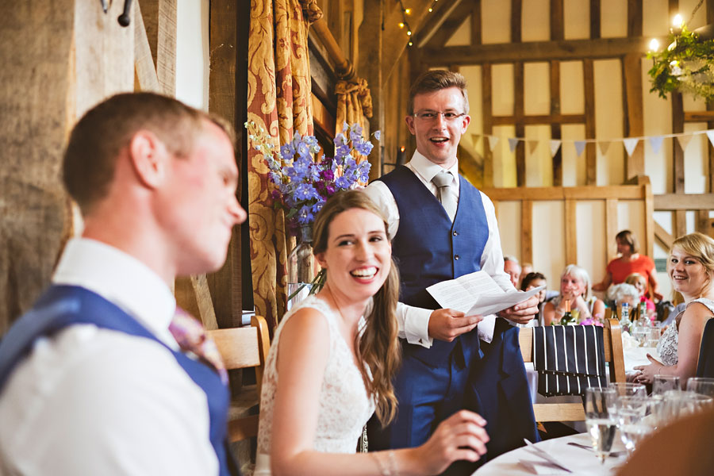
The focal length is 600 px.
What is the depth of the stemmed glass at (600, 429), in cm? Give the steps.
Opposite edges: (599, 387), (601, 462)
Physical size ≈ 14.2 cm
Size in pixels = √((601 − 599)² + (462 − 387)²) = 75 px
Depth = focal length × physical size ÷ size in pixels = 600 × 14.2 ÷ 75 = 113.6 cm
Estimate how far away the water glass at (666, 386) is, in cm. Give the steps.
Opposite edges: (652, 385), (680, 385)
Physical size ≈ 6.1 cm
Size in pixels = 680 − 652 = 28 px
Depth = focal length × physical size ÷ size in pixels = 600 × 6.1 ÷ 28 = 130.7 cm
